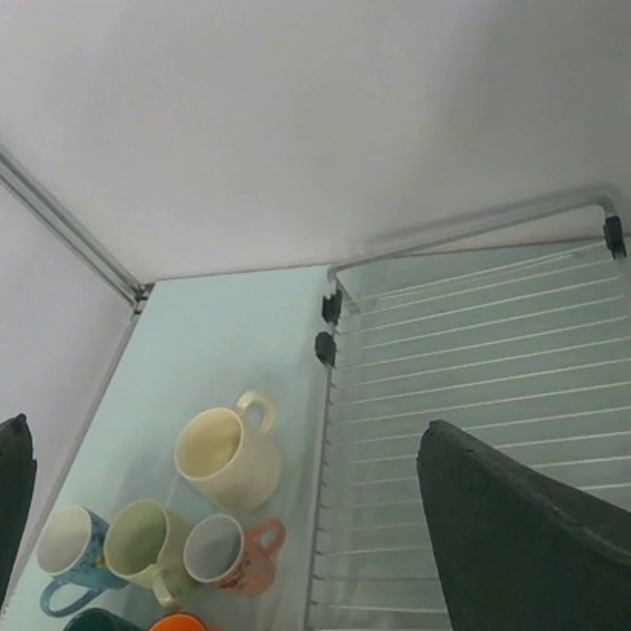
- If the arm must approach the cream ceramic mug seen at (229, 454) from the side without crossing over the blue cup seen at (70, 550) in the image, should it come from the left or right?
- right
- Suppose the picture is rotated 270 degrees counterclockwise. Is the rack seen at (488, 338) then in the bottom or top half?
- bottom
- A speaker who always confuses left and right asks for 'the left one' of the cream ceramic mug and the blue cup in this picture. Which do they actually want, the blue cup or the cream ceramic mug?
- the cream ceramic mug
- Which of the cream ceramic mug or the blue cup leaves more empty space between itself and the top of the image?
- the blue cup
